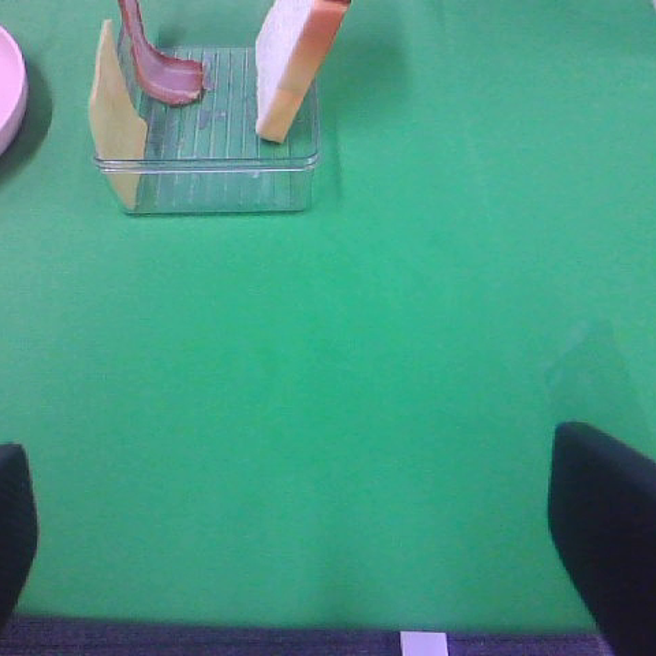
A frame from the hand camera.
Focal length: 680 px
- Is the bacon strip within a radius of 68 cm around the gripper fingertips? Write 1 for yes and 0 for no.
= 1
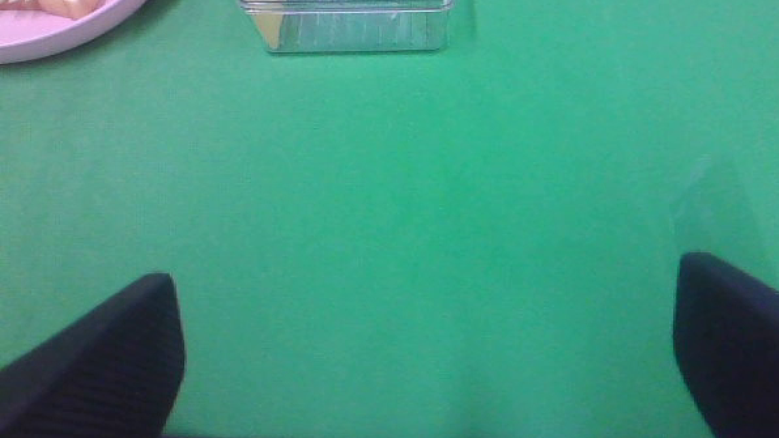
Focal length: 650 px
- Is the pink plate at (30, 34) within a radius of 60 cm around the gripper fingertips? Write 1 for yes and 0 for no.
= 1
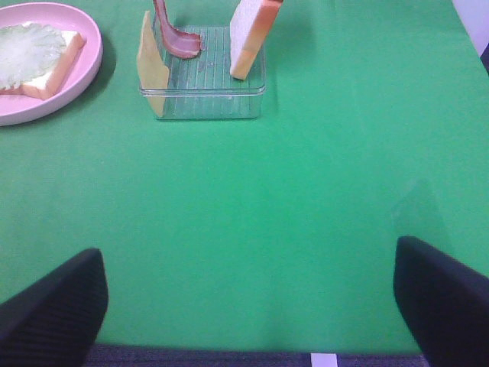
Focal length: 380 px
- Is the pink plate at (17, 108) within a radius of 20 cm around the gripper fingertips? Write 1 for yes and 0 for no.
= 0
